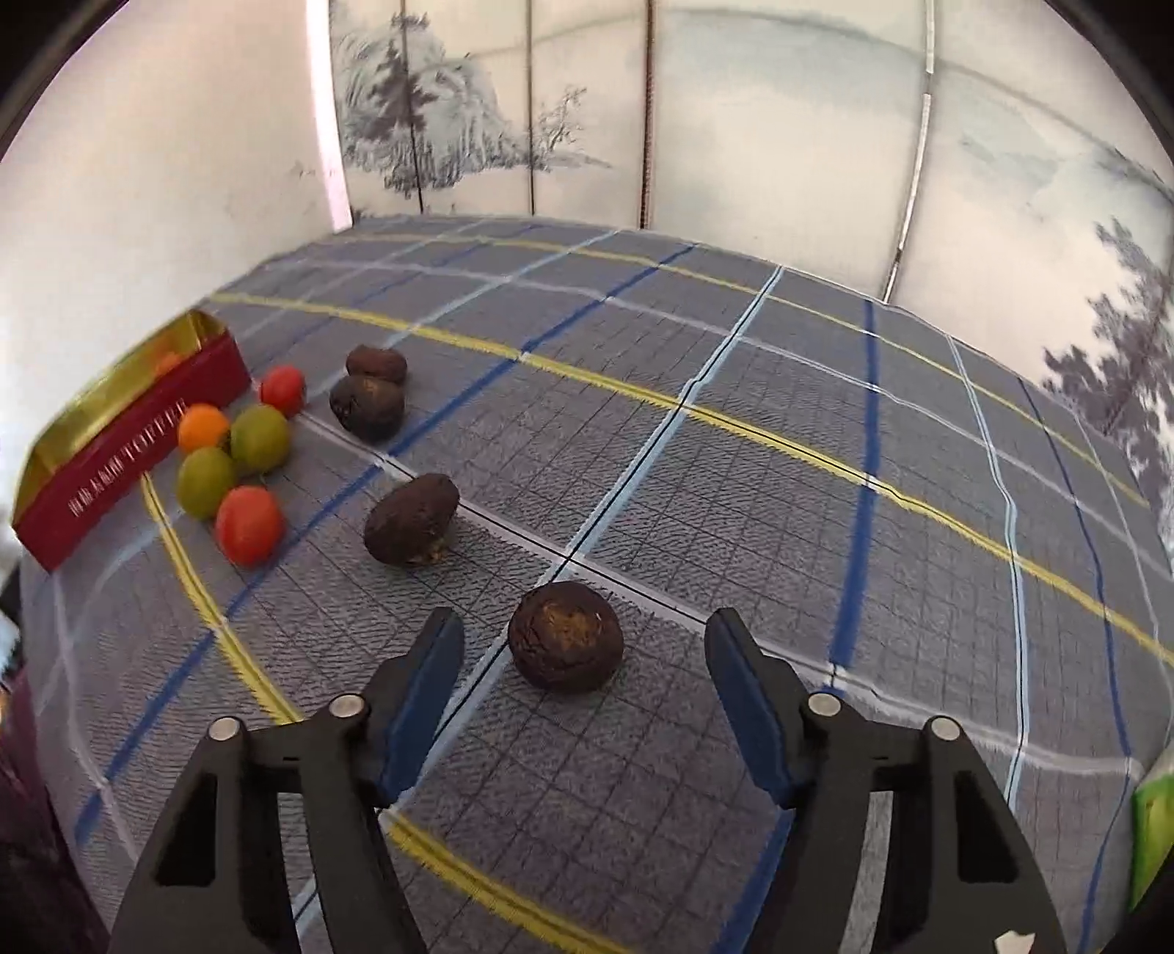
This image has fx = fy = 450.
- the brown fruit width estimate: 33 mm
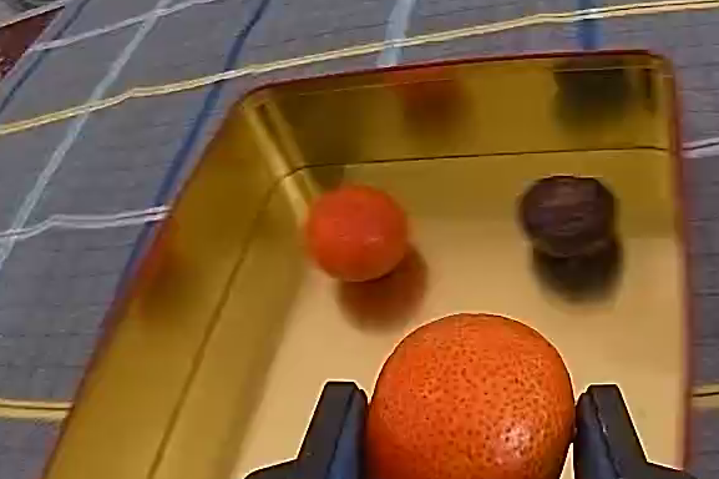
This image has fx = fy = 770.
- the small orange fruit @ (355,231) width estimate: 38 mm
